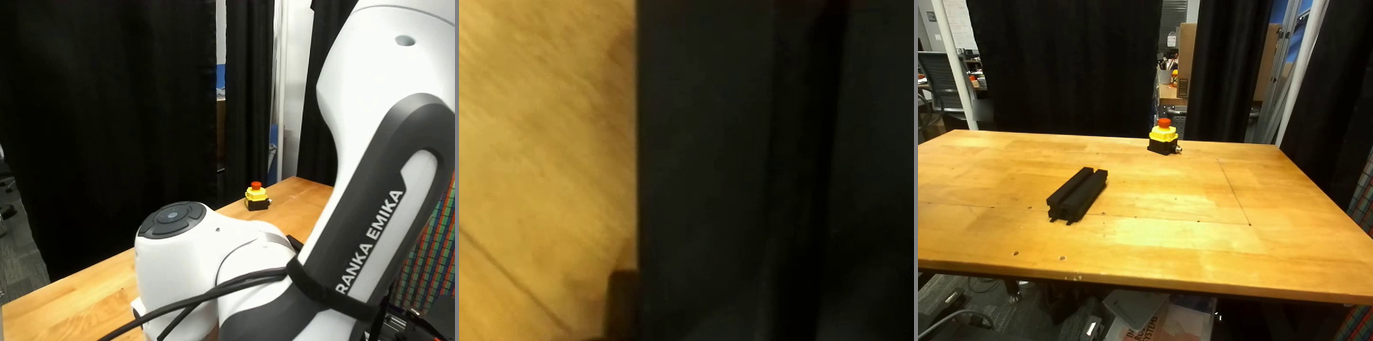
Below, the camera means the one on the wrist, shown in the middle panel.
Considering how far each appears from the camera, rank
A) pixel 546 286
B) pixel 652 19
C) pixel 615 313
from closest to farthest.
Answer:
1. pixel 652 19
2. pixel 615 313
3. pixel 546 286

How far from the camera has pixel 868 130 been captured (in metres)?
0.123

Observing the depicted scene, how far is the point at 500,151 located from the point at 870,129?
8.4cm

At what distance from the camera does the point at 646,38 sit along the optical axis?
0.115 metres

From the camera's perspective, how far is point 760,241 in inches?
5.02

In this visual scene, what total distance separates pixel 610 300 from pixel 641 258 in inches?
0.87

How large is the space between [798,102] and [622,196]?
49mm

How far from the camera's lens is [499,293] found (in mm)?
162

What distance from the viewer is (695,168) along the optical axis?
12.3cm

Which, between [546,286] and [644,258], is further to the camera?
[546,286]

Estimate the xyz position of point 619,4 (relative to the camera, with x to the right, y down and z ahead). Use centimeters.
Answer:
(-1.5, -3.7, 14.6)

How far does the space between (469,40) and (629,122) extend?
4.1 centimetres

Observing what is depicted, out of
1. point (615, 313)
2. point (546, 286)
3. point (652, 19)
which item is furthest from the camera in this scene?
point (546, 286)

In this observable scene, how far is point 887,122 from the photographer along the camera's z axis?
0.123 metres

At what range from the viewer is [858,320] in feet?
0.439

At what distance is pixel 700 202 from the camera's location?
0.125 meters

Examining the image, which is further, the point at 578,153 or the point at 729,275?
the point at 578,153

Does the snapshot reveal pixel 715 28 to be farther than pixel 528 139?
No

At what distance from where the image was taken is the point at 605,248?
161 mm

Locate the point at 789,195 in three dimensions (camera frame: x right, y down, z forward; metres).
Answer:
(0.022, 0.006, 0.142)

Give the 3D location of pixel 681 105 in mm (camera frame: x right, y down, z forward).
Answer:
(-1, -12, 119)

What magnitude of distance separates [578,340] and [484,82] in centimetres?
7.1
